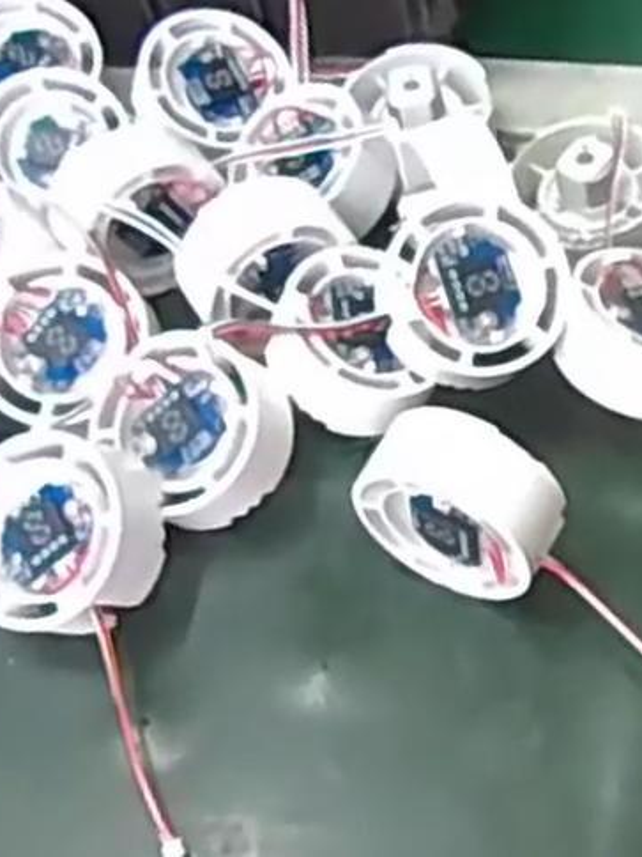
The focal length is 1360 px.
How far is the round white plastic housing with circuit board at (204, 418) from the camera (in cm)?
40.2
